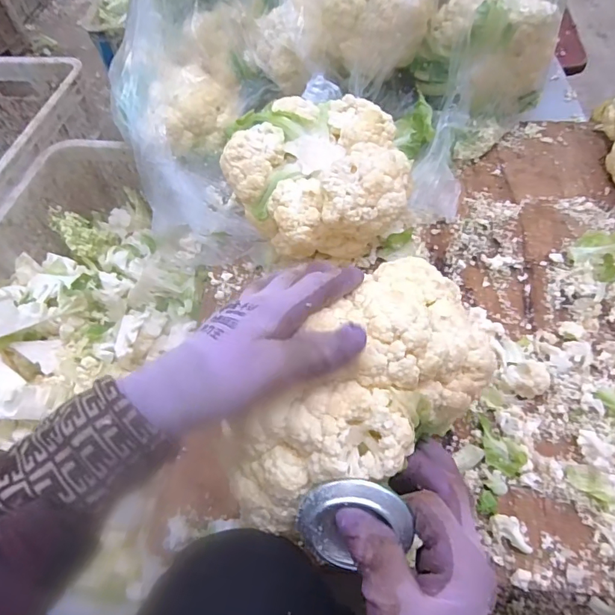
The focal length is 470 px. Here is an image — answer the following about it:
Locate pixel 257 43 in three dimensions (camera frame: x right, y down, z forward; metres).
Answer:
(-0.071, -0.372, 0.668)

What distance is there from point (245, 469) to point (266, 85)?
572 millimetres

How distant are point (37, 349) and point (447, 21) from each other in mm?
643

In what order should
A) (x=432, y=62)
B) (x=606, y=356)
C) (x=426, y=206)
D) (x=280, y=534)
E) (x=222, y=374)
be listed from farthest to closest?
(x=432, y=62), (x=426, y=206), (x=606, y=356), (x=280, y=534), (x=222, y=374)

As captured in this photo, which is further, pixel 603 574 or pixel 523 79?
pixel 523 79

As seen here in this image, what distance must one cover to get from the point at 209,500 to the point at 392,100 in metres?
0.531

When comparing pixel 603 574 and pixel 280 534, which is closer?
pixel 280 534

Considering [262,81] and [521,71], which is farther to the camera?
[262,81]

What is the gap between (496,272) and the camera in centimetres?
50.9

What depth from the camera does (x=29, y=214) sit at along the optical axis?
29.18 inches

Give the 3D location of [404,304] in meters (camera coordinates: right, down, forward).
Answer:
(0.055, -0.002, 0.269)

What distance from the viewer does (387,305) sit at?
0.272 m

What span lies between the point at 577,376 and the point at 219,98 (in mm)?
582

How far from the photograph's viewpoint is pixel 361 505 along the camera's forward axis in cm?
25.2

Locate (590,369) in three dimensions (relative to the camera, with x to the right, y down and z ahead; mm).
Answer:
(262, 57, 438)

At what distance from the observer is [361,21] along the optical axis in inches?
21.88

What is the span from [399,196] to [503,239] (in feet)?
0.582

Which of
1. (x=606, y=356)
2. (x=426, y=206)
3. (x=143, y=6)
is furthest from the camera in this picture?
(x=143, y=6)

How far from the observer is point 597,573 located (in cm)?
35.4

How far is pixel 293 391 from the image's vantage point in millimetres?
271

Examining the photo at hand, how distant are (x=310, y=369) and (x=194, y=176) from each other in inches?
18.28

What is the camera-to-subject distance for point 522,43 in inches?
22.34

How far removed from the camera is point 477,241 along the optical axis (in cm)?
53.8
